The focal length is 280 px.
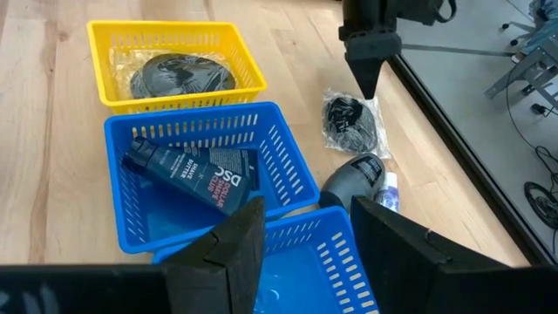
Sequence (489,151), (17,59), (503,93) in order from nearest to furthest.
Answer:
(17,59), (489,151), (503,93)

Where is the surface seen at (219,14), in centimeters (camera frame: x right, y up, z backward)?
(-9.5, 22.5, -43.7)

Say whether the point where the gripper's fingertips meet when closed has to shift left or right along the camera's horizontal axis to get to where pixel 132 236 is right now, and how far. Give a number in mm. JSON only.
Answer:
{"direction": "left", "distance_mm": 110}

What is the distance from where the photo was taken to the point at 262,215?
0.297ft

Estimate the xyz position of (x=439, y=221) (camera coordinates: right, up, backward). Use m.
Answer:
(0.193, -0.075, -0.341)

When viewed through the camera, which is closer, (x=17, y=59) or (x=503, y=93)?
(x=17, y=59)

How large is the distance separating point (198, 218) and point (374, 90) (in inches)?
10.99

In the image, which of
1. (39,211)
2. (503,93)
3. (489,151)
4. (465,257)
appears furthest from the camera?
(503,93)

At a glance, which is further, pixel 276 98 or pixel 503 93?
pixel 503 93

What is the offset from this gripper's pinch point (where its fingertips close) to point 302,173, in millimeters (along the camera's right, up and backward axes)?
(9, 6, -142)

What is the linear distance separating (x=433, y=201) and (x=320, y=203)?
0.557ft

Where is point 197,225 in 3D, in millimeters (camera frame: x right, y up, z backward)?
(-73, -58, -250)

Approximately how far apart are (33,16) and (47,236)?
276mm

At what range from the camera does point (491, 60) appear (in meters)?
2.790

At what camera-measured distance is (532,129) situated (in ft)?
7.487

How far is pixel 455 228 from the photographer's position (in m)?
0.342

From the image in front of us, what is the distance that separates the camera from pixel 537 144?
2.187 metres

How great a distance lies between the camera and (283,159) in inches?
10.77

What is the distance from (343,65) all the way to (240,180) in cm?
30.4

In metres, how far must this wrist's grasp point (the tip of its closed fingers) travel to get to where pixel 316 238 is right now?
0.166

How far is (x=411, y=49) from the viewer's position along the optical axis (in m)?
2.437

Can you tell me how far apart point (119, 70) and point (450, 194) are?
421mm

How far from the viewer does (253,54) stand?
408mm

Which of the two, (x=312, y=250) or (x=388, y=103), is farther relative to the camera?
(x=388, y=103)

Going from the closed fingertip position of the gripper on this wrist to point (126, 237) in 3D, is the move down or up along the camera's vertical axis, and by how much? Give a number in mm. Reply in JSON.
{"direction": "down", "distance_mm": 31}

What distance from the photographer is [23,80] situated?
280mm

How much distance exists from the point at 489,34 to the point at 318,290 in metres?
4.004
